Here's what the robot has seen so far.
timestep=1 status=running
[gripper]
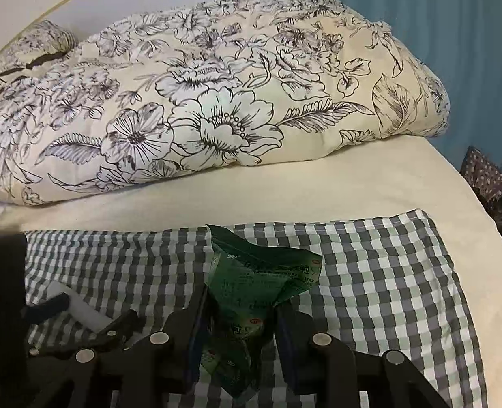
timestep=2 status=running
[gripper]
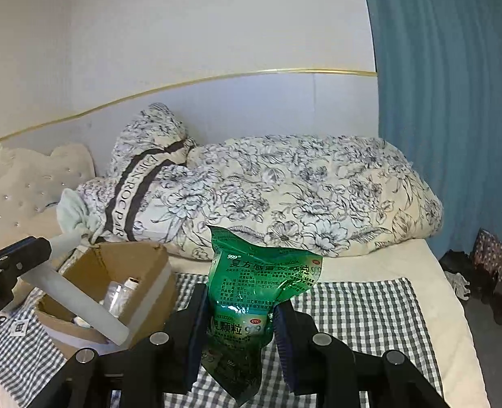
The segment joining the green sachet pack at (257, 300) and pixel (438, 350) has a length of 48 cm.
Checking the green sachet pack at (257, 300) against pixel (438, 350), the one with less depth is the green sachet pack at (257, 300).
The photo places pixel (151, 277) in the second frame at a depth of 44 cm.
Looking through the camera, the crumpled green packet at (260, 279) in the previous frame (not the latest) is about 11 cm away.
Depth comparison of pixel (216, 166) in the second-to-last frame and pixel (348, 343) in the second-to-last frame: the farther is pixel (216, 166) in the second-to-last frame.
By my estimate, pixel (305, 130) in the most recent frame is 125 cm from the camera.
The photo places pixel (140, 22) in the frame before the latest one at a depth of 41 cm.
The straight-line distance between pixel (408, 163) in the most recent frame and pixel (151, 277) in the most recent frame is 89 cm.
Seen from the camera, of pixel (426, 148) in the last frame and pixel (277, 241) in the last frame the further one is pixel (426, 148) in the last frame.
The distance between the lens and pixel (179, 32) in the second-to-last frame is 41 cm.
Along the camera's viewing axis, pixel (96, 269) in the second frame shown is 55 cm out.
